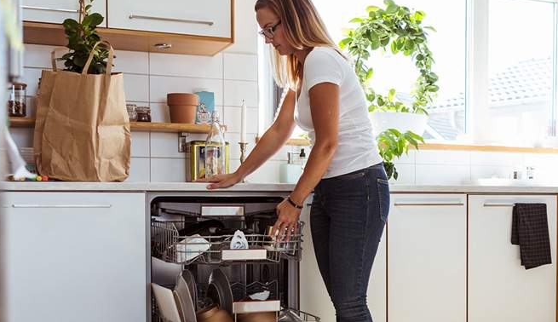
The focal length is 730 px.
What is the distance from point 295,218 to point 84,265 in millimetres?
671

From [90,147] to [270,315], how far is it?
2.62 ft

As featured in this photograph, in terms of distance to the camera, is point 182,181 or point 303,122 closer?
point 303,122

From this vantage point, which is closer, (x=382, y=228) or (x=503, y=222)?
(x=382, y=228)

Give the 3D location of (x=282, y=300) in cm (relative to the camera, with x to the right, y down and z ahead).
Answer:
(1, 52, 270)

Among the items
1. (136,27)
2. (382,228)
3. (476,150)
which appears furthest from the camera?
(476,150)

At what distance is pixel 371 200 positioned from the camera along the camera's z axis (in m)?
2.15

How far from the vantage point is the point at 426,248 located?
282cm

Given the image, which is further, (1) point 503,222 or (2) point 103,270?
(1) point 503,222

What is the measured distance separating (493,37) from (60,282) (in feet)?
8.95

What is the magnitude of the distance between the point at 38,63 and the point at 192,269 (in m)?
1.00

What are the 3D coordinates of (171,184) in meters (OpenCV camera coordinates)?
(-0.35, 0.08, 2.38)

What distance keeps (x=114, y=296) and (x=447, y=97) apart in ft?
7.36

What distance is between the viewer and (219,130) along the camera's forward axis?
3000 millimetres

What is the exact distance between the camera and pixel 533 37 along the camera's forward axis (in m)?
4.09

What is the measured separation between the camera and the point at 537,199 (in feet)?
9.91

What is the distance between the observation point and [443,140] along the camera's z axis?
3805 mm

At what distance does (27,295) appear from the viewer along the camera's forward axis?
2224mm

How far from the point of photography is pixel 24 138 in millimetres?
2832

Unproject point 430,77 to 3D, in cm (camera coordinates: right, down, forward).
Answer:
(74, -41, 353)

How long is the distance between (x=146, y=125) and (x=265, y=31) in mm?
814

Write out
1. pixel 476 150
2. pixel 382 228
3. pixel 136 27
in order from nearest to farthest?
pixel 382 228 < pixel 136 27 < pixel 476 150

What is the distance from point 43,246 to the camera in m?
2.25
